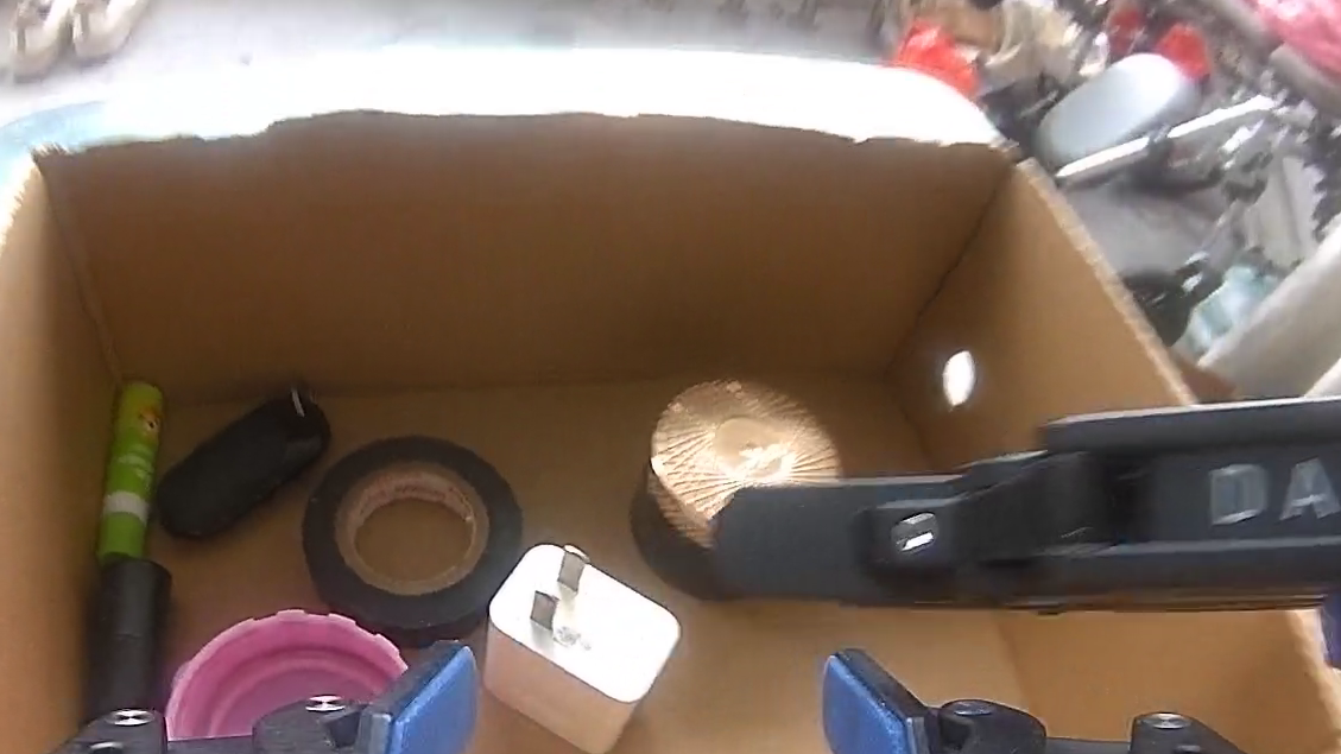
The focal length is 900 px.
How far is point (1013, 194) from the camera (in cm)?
26.5
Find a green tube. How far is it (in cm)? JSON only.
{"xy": [133, 470], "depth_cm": 23.8}
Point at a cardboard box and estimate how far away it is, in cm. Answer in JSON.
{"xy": [506, 229], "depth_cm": 26.0}
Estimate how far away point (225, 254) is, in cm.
24.0
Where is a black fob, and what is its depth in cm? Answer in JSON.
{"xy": [244, 463], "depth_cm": 25.6}
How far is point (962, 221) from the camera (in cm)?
28.4
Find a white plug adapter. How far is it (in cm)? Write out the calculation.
Location: (579, 664)
Endpoints: (494, 598), (647, 695)
Apparent size = √((647 − 494)² + (695 − 598)²) = 181 px
True size ≈ 4.3 cm
Depth = focal length × true size / apparent size = 900 × 4.3 / 181 = 21.4 cm
